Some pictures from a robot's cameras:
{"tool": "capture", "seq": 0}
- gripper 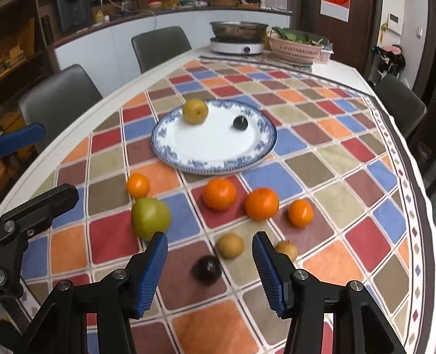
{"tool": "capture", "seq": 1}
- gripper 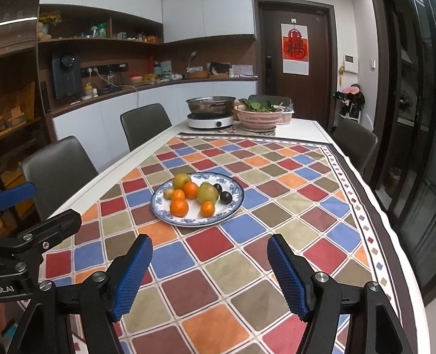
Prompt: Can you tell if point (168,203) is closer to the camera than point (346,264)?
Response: no

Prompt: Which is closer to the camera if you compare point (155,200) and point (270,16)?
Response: point (155,200)

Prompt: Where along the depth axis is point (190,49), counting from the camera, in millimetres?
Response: 2068 millimeters

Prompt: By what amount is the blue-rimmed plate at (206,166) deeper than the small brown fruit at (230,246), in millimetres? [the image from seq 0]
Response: 88 millimeters

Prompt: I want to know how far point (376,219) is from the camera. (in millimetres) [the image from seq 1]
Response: 361 millimeters

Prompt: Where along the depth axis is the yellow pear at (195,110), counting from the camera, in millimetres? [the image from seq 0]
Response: 341 millimeters

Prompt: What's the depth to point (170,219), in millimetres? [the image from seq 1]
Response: 388 millimeters

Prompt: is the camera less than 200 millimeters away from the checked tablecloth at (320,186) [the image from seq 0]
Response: no

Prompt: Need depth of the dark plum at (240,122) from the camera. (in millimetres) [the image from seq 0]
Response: 342 millimeters

